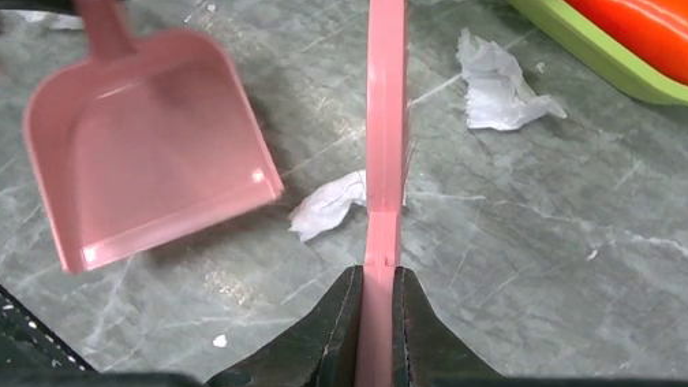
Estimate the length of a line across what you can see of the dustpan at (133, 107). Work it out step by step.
Actual span: about 13.9 cm
Edge pixels: (28, 147), (234, 70)
Apparent span = sqrt((234 - 28)^2 + (147 - 70)^2) = 220 px
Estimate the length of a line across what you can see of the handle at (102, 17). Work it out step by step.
Actual span: about 2.7 cm
Edge pixels: (83, 24), (123, 11)
Apparent span = sqrt((123 - 83)^2 + (24 - 11)^2) = 42 px
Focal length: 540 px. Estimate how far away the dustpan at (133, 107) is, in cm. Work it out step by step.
Distance = focal length * actual span / apparent span = 540 * 13.9 / 220 = 34.1 cm
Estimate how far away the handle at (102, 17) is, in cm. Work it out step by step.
Distance = focal length * actual span / apparent span = 540 * 2.7 / 42 = 34.7 cm
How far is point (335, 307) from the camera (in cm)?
11.1
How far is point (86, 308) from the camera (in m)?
0.381
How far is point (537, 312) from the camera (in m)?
0.364
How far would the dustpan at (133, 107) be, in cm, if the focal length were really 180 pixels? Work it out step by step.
Distance = focal length * actual span / apparent span = 180 * 13.9 / 220 = 11.4 cm
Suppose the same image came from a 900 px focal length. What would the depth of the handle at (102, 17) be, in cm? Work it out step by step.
Distance = focal length * actual span / apparent span = 900 * 2.7 / 42 = 57.9 cm
